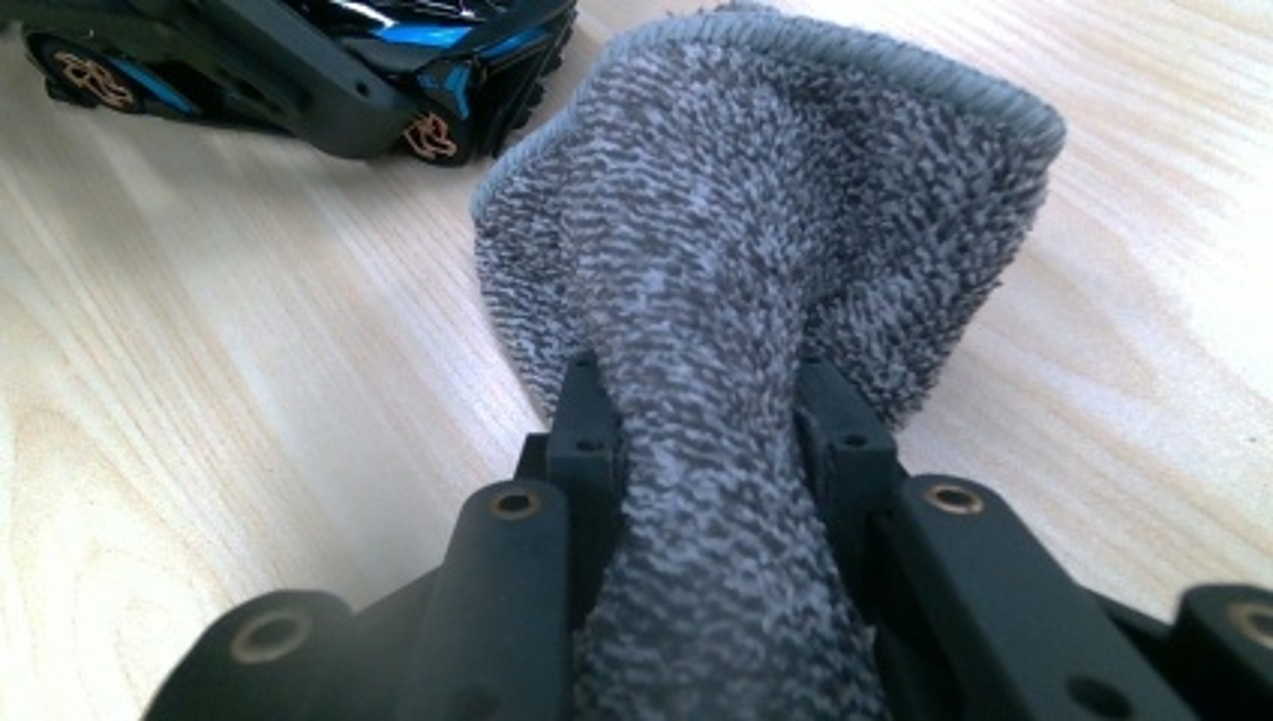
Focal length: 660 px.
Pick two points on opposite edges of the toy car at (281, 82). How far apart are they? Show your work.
Real span ≈ 12.6 cm
Endpoints: (46, 82), (538, 82)
Apparent span = 538 − 46 = 492 px
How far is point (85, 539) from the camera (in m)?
0.121
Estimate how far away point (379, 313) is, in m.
0.140
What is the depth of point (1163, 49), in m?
0.164
